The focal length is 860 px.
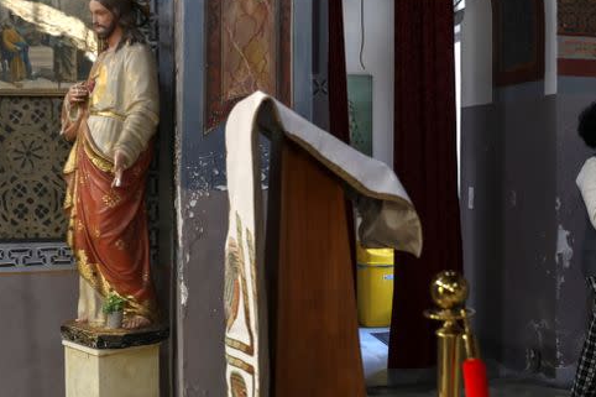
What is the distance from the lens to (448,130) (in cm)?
584

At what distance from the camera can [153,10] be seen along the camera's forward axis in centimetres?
395

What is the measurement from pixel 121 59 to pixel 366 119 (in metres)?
3.81

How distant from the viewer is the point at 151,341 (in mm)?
3505

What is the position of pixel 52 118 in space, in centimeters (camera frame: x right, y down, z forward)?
(-111, -37, 396)

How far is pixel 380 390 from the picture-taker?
531 cm

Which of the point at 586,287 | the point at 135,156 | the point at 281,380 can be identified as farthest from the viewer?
the point at 586,287

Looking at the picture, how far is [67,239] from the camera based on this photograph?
3.77m

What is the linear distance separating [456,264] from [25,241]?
9.73 ft

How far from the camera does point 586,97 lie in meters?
4.99

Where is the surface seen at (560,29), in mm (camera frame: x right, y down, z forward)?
(1542, -994, 4943)

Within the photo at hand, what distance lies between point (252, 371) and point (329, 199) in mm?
466

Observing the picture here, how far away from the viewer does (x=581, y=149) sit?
5029 mm

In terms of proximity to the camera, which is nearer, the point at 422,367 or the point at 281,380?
the point at 281,380

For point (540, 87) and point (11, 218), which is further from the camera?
point (540, 87)

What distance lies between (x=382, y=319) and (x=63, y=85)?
12.8 ft

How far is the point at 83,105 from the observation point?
3.66 metres

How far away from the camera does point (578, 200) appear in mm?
5036

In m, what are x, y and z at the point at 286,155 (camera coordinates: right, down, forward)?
(-0.03, -0.11, 2.16)

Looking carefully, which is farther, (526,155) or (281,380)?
(526,155)

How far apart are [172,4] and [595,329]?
2.43 m

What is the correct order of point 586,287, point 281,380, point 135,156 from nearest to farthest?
point 281,380 < point 135,156 < point 586,287

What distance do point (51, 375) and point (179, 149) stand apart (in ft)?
4.24
